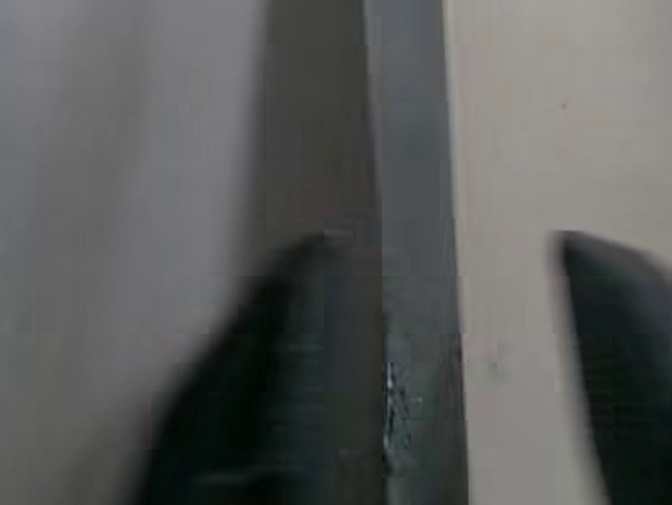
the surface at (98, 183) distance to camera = 135 mm
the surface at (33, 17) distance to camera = 149 mm
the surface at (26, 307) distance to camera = 125 mm
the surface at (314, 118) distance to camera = 144 mm
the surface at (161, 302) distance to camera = 127 mm
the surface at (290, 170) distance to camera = 139 mm
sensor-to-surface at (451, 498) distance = 93 mm
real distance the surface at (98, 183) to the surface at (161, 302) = 27 mm
